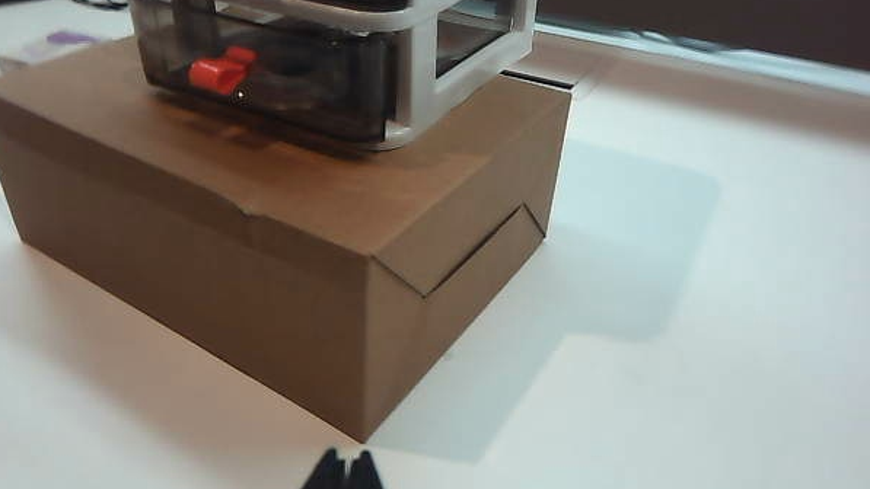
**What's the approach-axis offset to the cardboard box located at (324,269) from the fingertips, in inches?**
4.7 inches

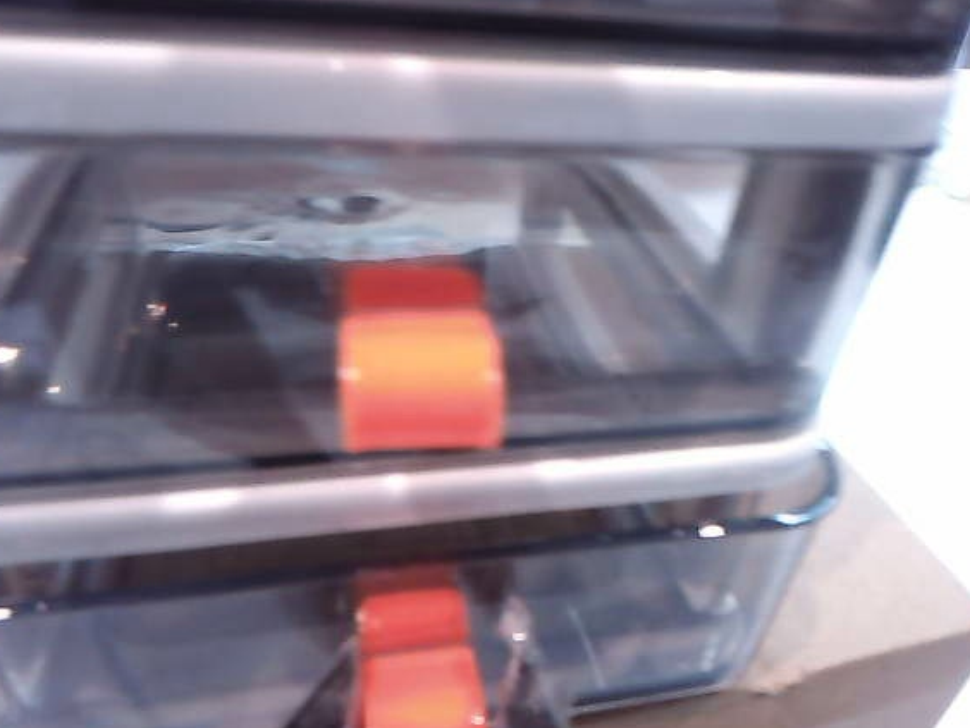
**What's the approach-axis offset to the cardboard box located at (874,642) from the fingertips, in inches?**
1.9 inches

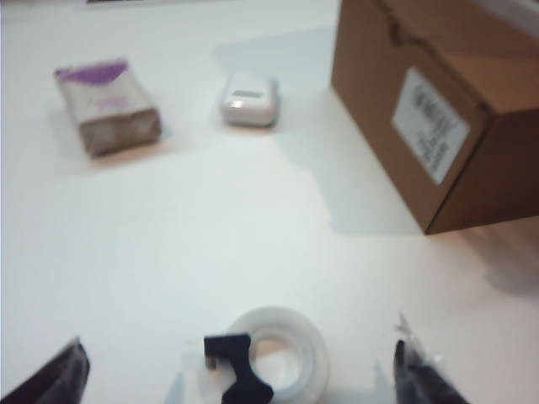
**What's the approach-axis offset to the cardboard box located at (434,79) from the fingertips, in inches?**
5.7 inches

